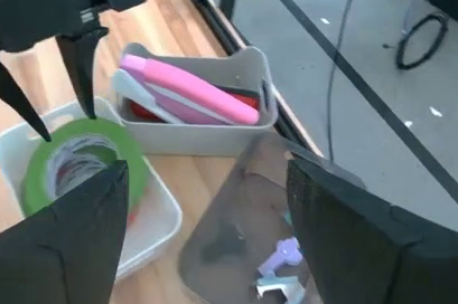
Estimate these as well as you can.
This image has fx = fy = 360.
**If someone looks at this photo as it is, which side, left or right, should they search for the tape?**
Left

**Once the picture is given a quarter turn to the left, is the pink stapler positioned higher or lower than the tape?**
Higher

